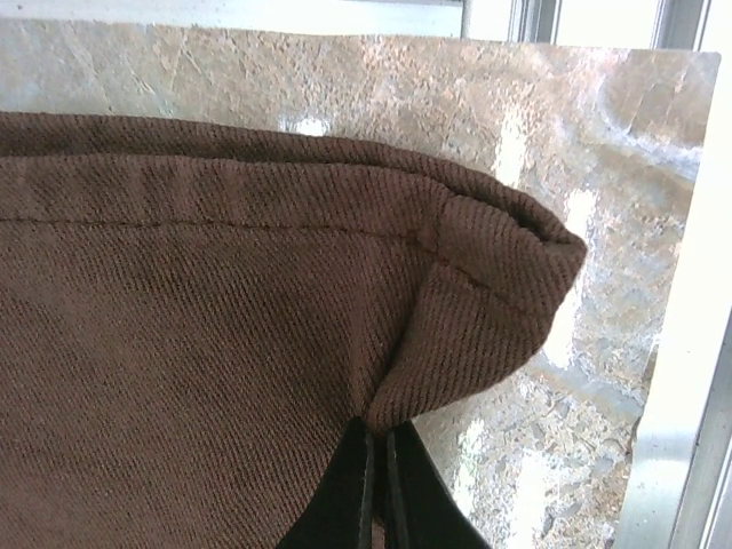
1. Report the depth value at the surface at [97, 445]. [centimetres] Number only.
10
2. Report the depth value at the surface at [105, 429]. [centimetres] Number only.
10
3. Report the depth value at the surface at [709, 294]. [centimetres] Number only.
9
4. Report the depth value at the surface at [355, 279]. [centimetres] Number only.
9
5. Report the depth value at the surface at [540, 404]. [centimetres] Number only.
10
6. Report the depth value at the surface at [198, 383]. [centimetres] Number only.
9
